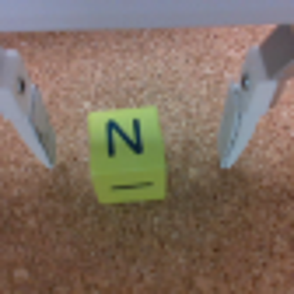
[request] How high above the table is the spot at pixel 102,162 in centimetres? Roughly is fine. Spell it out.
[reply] Three centimetres.
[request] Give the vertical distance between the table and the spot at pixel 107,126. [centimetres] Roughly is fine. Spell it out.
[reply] Three centimetres.
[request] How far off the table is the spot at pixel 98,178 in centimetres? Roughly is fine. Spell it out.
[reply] Three centimetres.
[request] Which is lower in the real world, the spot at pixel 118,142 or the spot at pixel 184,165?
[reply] The spot at pixel 184,165.
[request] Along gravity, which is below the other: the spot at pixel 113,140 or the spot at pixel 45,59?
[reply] The spot at pixel 45,59.
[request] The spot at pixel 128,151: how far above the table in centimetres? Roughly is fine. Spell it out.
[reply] Three centimetres.
